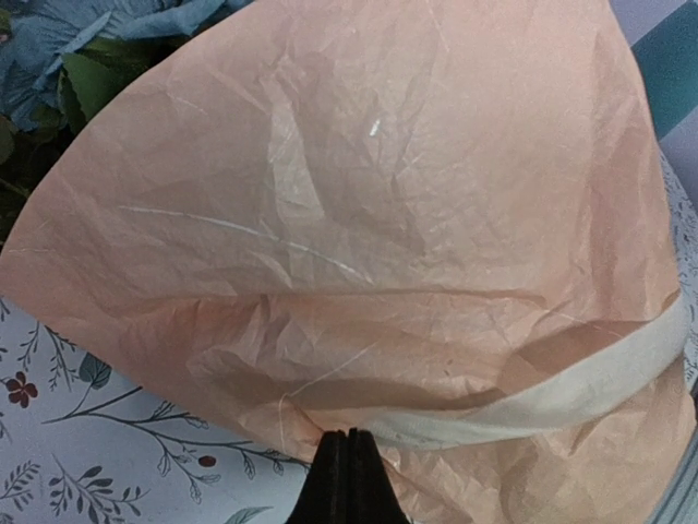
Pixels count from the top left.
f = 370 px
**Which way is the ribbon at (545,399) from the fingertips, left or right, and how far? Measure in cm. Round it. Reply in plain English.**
7 cm to the right to line up with the ribbon at (545,399).

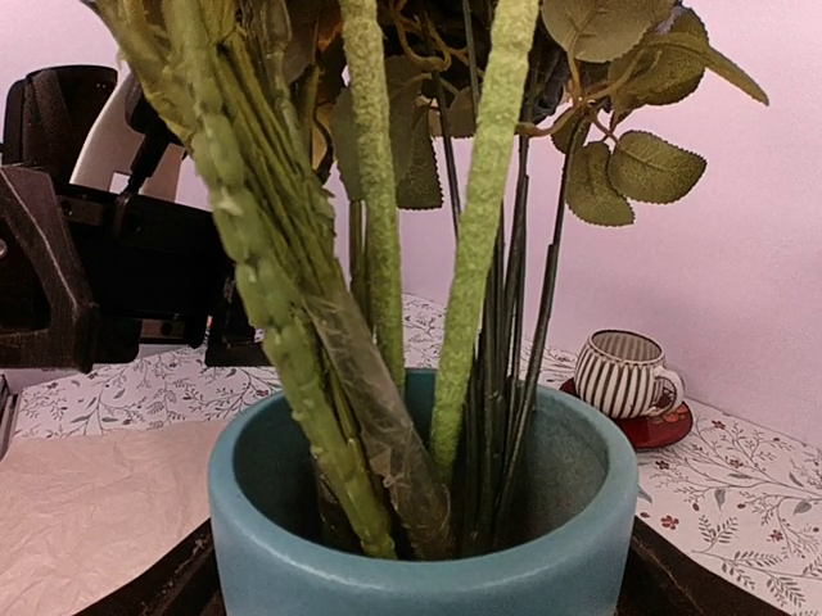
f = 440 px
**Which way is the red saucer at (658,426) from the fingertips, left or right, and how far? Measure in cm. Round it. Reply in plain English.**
26 cm to the right to line up with the red saucer at (658,426).

